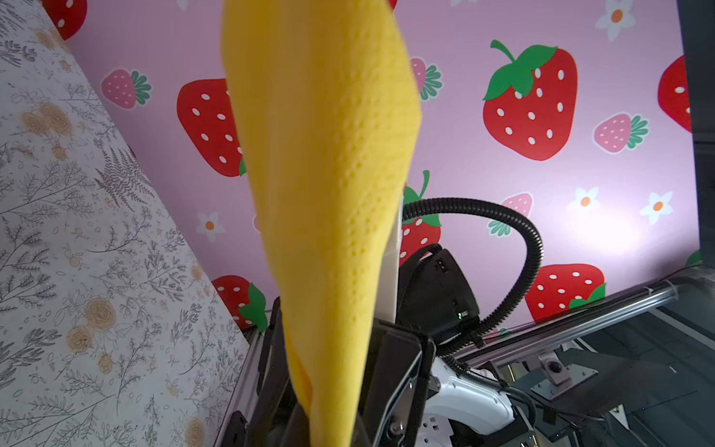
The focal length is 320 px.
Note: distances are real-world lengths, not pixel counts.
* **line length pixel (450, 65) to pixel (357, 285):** 61.6 centimetres
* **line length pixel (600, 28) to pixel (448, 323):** 60.8 centimetres
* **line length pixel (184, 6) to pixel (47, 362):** 54.6 centimetres
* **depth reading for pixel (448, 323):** 25.5 centimetres
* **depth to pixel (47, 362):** 28.1 centimetres
